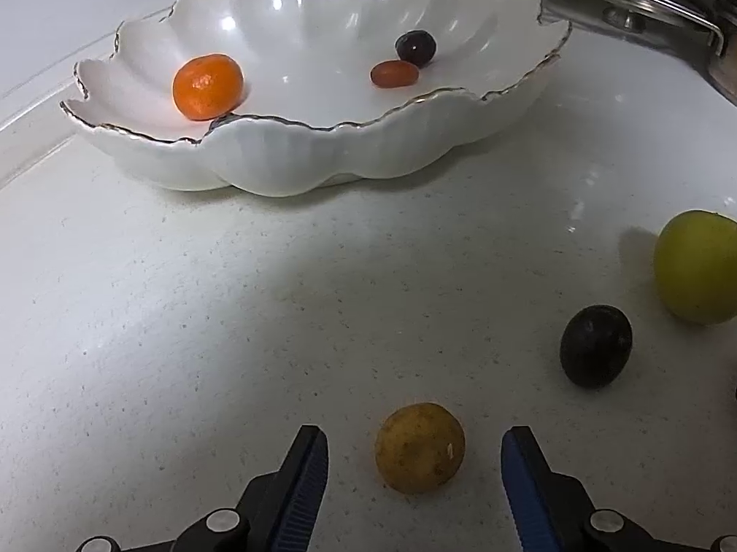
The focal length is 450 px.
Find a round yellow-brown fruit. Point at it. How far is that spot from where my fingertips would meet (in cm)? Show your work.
Where the fingertips would meet: pixel (413, 439), depth ≈ 13.1 cm
Round yellow-brown fruit: pixel (419, 448), depth ≈ 12.3 cm
Ahead = object depth - fingertip depth = 12.3 - 13.1 = -0.8 cm
Right of the fingertips ≈ 0.2 cm
Down from the fingertips ≈ 0.0 cm
Total distance = √(ahead² + right² + down²) = √((-0.8)² + 0.2² + 0.0²) = 0.8 cm
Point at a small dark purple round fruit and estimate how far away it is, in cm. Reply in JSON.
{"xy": [415, 46], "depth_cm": 25.7}
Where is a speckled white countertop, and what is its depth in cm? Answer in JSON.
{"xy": [125, 375], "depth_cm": 15.4}
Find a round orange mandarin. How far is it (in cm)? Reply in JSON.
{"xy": [207, 85], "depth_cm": 21.7}
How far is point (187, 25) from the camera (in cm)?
24.7
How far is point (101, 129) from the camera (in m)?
0.13
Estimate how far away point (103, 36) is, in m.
0.23
